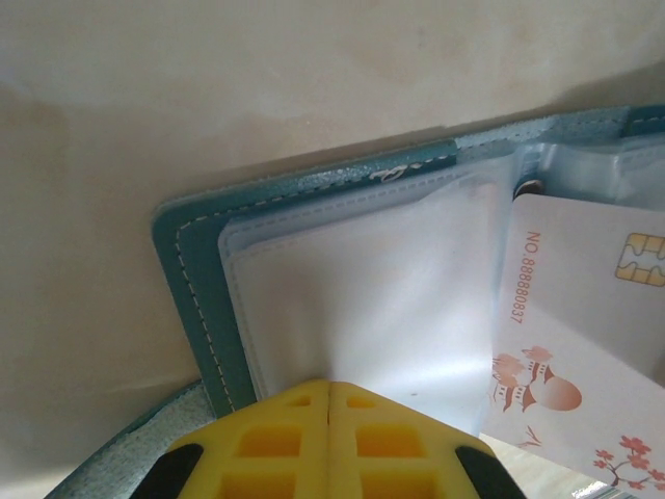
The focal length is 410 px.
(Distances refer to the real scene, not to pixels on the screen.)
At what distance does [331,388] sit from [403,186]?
0.144 ft

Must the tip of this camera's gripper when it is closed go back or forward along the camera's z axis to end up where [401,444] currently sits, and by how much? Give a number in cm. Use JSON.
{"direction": "back", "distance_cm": 2.2}

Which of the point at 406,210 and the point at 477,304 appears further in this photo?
the point at 477,304

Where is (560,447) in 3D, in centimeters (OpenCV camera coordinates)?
(6.4, 5.3, 11.0)

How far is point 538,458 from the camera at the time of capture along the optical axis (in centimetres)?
18.1

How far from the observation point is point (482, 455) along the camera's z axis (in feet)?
0.201

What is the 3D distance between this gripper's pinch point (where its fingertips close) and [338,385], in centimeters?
0.9

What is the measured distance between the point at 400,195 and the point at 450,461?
0.147 ft

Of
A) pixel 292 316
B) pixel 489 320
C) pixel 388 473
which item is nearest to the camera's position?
pixel 388 473

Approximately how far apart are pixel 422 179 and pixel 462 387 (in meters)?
0.064

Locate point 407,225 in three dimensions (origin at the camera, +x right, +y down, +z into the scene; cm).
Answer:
(1.6, -0.5, 7.9)

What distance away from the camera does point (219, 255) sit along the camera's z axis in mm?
70

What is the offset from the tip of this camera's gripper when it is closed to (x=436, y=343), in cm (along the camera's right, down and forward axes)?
(2.6, -1.3, 0.4)

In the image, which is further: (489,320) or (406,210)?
(489,320)

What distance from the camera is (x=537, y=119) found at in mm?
86

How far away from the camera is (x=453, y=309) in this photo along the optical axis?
0.095m

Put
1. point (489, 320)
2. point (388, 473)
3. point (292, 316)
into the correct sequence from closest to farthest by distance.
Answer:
point (388, 473) → point (292, 316) → point (489, 320)

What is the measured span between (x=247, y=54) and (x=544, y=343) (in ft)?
0.311

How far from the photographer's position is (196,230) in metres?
0.068

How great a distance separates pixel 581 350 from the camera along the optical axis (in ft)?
0.321

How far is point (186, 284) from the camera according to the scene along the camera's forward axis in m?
0.071

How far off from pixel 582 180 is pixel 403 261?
4.2 centimetres

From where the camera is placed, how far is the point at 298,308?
0.079 m

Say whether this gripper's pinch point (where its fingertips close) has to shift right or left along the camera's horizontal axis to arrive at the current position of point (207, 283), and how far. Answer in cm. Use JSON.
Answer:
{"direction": "left", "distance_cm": 2.2}

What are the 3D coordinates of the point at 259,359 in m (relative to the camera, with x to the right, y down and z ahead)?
(-0.013, 0.021, 0.081)

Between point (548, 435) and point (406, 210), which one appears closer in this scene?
point (406, 210)

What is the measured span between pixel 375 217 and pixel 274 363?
36 millimetres
